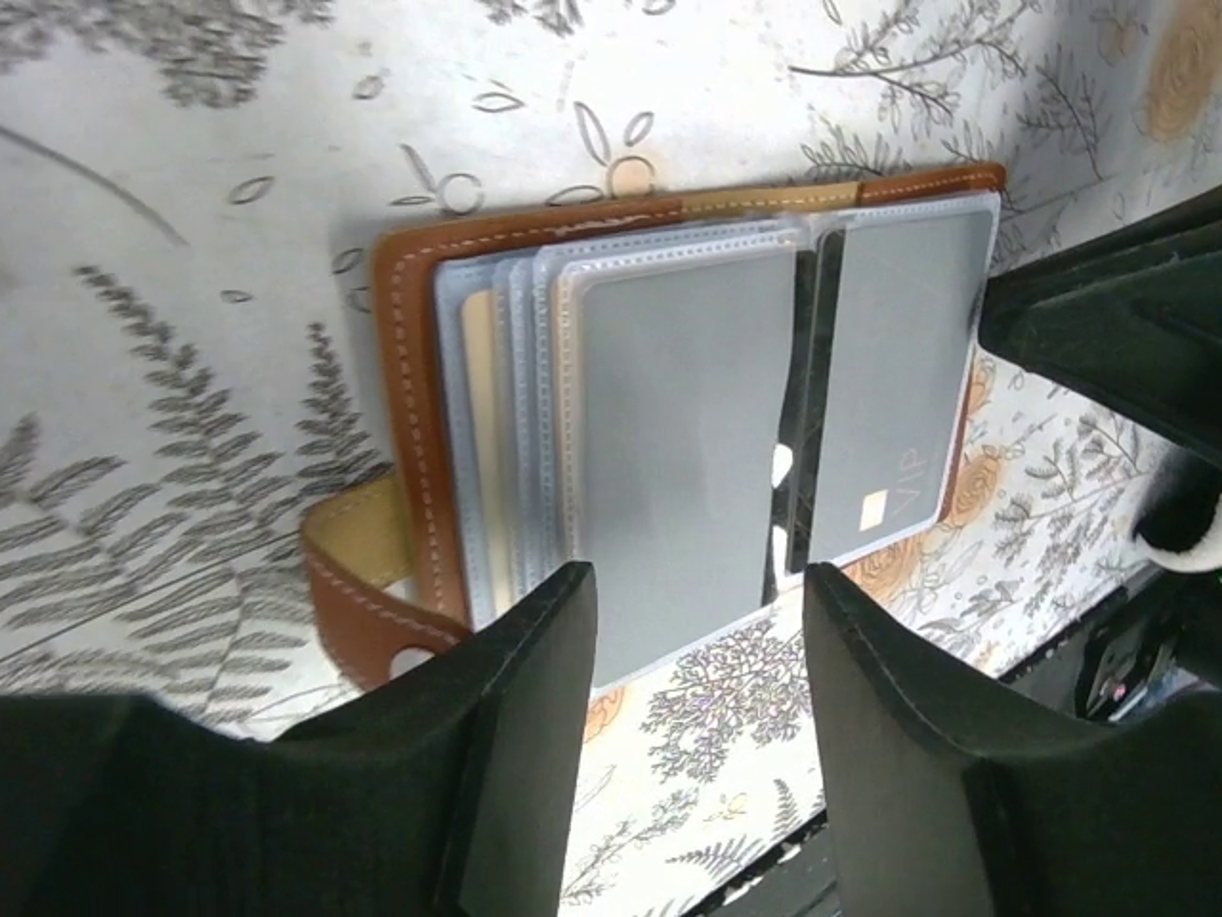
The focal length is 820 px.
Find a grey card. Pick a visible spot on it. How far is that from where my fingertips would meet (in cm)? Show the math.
Where the fingertips would meet: pixel (702, 571), depth: about 14.9 cm
Grey card: pixel (909, 262), depth: about 19.0 cm
Forward = object depth - fingertip depth = 19.0 - 14.9 = 4.1 cm
Right of the fingertips: about 4.7 cm
Down from the fingertips: about -6.6 cm
Straight-line distance = sqrt(forward^2 + right^2 + down^2) = sqrt(4.1^2 + 4.7^2 + (-6.6)^2) = 9.1 cm
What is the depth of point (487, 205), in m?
0.132
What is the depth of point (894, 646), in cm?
9.9
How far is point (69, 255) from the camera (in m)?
0.101
